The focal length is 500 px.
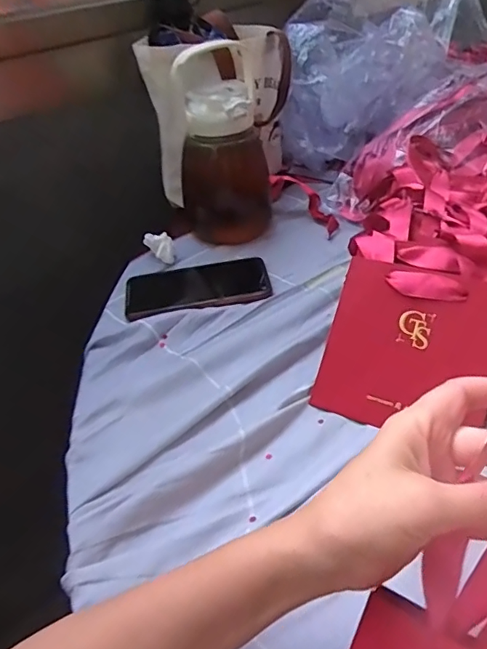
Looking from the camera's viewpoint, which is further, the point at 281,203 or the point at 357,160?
the point at 281,203

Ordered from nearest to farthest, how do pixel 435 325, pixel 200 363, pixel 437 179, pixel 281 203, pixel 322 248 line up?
pixel 435 325 < pixel 200 363 < pixel 437 179 < pixel 322 248 < pixel 281 203

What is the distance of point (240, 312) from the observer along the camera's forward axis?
21.49 inches

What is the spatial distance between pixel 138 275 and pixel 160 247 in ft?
0.143

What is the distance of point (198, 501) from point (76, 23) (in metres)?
0.583

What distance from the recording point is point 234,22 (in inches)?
28.35

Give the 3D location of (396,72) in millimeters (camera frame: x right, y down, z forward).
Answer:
(222, -366, 708)

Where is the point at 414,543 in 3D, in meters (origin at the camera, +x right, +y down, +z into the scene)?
(0.078, 0.100, 0.228)

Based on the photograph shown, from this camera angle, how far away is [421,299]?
0.418 metres

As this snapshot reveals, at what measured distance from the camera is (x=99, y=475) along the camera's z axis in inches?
16.39

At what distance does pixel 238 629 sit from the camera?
25.3 cm

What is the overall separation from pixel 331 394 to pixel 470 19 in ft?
2.070

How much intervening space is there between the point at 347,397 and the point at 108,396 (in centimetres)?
21.7

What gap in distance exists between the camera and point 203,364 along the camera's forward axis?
493 mm

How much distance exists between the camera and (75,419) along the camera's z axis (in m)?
0.457

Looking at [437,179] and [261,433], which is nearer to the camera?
[261,433]

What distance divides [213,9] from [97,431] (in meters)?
0.587

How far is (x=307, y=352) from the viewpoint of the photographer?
0.498 m

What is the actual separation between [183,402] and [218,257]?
9.58 inches

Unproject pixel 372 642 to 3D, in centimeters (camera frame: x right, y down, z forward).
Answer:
(6.3, 15.3, 24.6)

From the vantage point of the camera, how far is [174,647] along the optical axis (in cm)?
25.2

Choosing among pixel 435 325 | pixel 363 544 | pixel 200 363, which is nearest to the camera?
pixel 363 544
